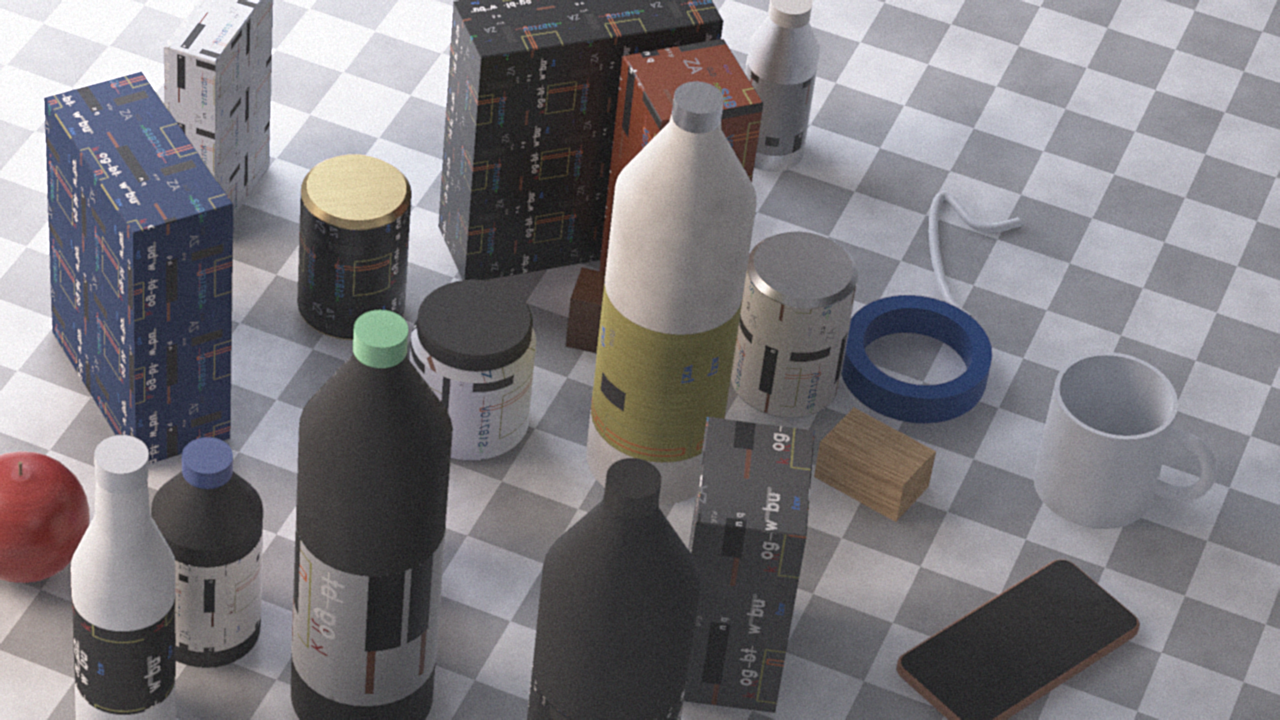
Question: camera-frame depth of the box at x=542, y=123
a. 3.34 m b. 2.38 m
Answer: b

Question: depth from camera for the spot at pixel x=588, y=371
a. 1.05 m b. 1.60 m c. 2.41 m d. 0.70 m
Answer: c

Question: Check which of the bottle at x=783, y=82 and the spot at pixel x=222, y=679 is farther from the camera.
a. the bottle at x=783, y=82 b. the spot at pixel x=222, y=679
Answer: a

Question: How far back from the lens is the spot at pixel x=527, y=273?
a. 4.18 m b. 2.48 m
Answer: b

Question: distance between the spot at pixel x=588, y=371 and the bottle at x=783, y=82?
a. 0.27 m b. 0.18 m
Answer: a

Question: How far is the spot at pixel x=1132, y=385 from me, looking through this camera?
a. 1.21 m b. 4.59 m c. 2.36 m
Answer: c

